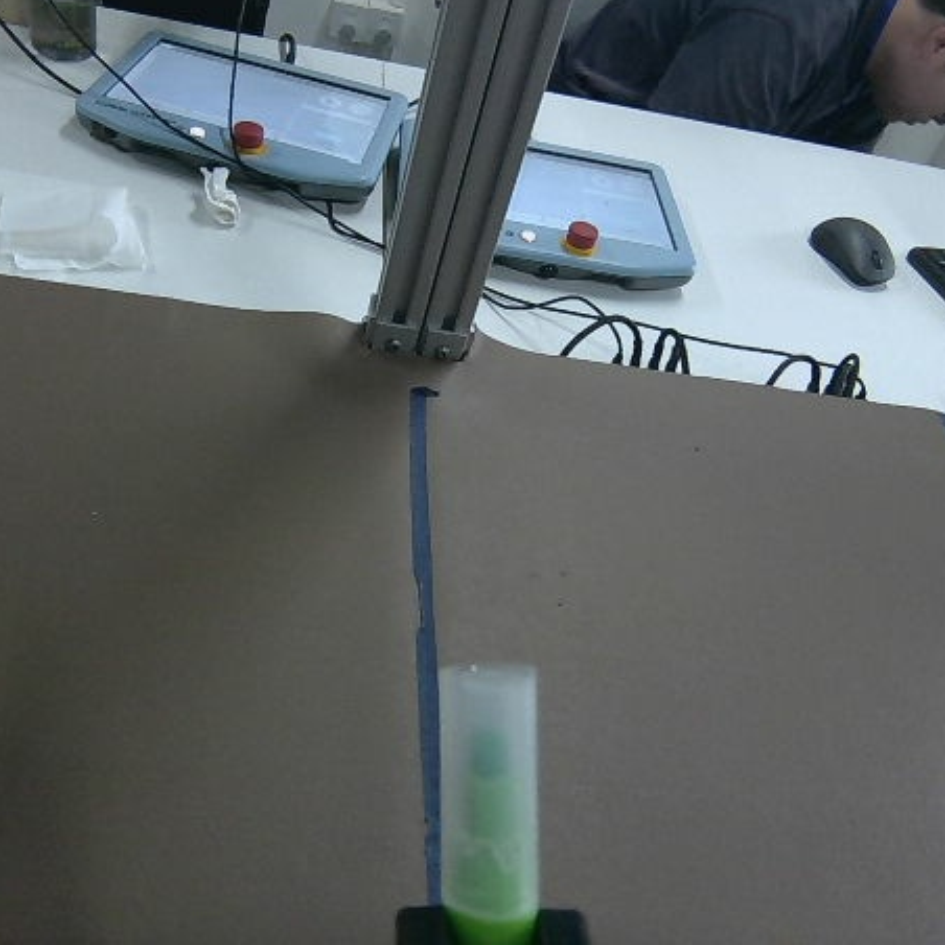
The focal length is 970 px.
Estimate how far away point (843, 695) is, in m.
0.514
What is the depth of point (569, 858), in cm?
41.6
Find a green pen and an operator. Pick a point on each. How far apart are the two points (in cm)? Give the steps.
Green pen: pixel (488, 805), depth ~ 15.6 cm
Operator: pixel (801, 36), depth ~ 143.7 cm
Difference in the image plane ~ 86.3 cm
Depth difference = 143.7 - 15.6 = 128.1 cm
Total distance = sqrt(difference in the image plane**2 + depth difference**2) = sqrt(86.3**2 + 128.1**2) = 154.5 cm
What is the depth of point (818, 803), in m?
0.462
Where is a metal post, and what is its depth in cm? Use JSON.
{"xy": [456, 149], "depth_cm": 53.0}
